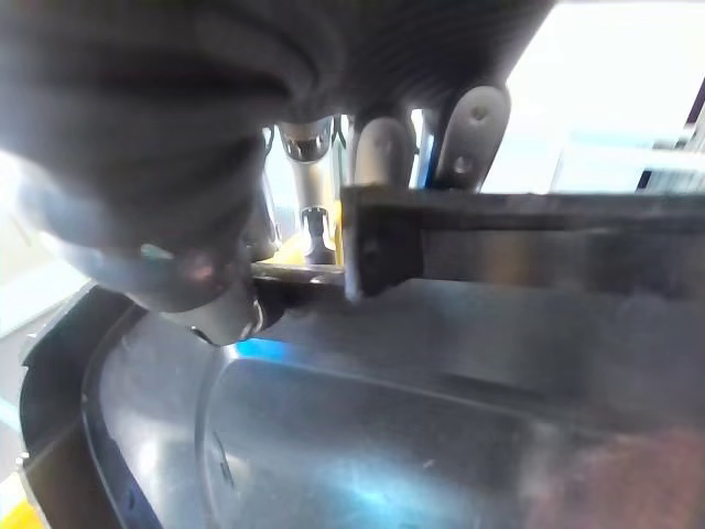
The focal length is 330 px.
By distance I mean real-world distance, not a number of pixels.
How distant is point x=350, y=468 from point x=400, y=499?
It's about 0.020m.
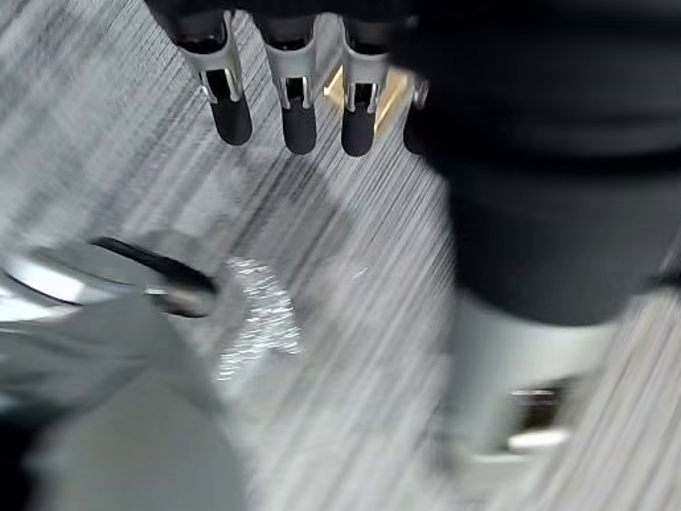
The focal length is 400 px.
How distant is point x=553, y=311 from point x=499, y=322?
It's about 0.020m.
